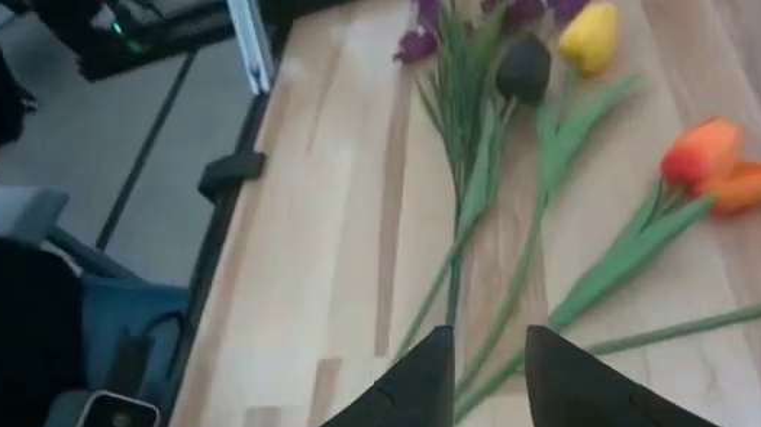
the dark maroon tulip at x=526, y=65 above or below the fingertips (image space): above
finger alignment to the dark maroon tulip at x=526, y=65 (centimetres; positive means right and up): [+4.1, +6.9]
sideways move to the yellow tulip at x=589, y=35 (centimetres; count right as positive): +8.2
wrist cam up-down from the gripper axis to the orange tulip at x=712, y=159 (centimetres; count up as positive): +2.3
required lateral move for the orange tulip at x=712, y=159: right
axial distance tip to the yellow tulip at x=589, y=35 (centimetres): 23.8
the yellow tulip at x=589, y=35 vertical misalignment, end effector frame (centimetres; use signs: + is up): +8.8
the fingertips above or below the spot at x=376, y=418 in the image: above
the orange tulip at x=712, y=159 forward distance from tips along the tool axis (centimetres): 13.5
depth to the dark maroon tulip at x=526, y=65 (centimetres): 29.8
